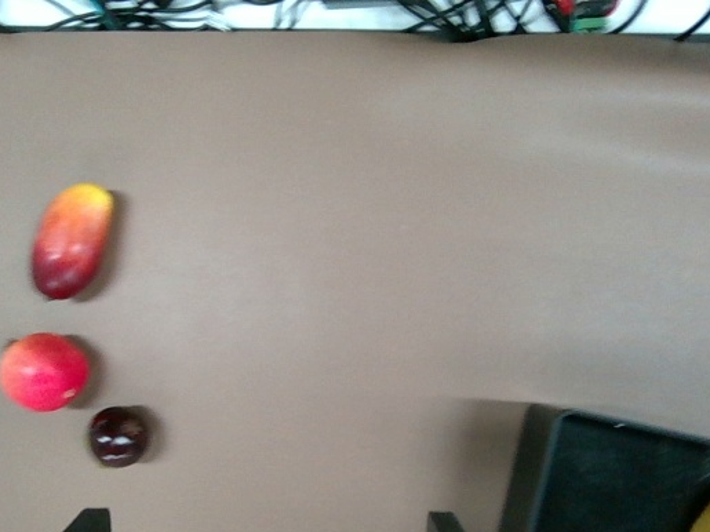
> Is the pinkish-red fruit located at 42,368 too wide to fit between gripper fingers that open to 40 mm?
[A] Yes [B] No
A
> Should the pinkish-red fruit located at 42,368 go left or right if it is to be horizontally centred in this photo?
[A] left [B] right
B
